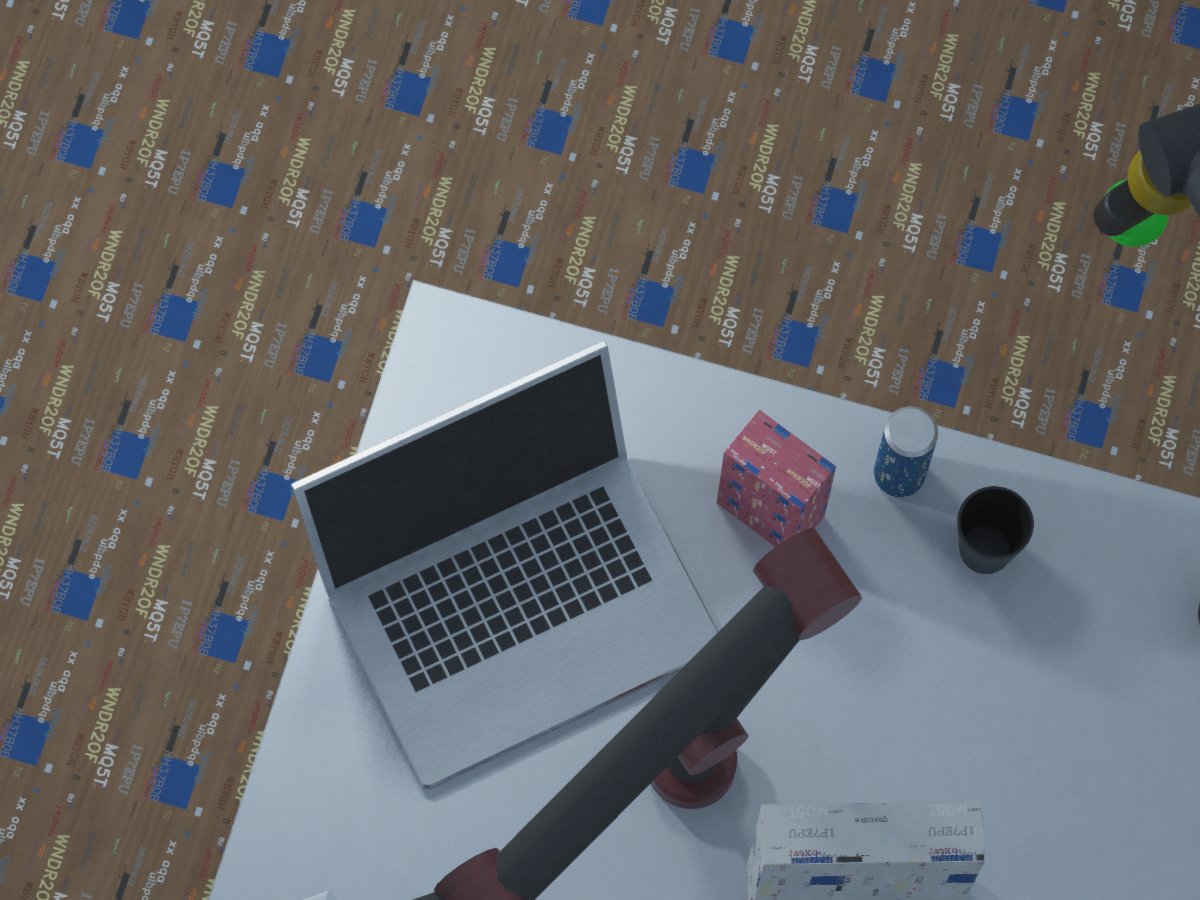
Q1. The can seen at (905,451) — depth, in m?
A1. About 3.61 meters.

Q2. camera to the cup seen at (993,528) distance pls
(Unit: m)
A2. About 3.72 meters.

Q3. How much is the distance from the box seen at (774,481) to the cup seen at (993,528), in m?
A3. About 0.28 meters.

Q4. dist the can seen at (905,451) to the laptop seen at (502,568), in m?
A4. About 0.42 meters.

